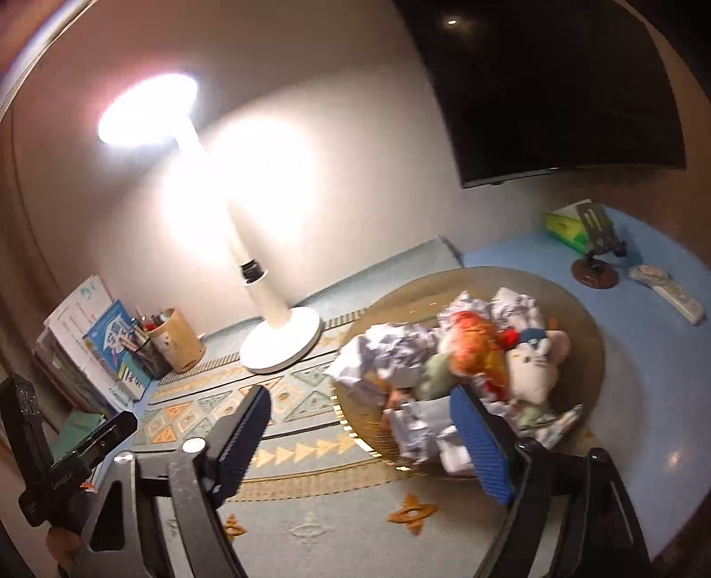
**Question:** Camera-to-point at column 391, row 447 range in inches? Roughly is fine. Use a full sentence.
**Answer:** Relative to the camera, the point at column 391, row 447 sits at a depth of 8 in.

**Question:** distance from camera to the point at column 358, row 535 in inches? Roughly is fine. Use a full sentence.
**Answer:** The depth at the point at column 358, row 535 is 7 in.

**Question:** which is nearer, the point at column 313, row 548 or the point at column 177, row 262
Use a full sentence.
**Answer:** Comparing the point at column 313, row 548 and the point at column 177, row 262, the smaller distance from the camera belongs to the point at column 313, row 548.

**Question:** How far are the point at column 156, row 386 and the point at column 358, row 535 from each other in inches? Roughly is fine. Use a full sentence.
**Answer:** In the real scene, the point at column 156, row 386 and the point at column 358, row 535 are separated by 23 in, point to point.

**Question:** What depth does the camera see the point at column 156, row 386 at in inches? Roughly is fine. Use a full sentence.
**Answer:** The point at column 156, row 386 appears at a camera distance of 20 in.

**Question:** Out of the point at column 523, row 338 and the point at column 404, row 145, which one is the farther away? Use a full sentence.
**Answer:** Out of the point at column 523, row 338 and the point at column 404, row 145, the one further from the camera is the point at column 404, row 145.

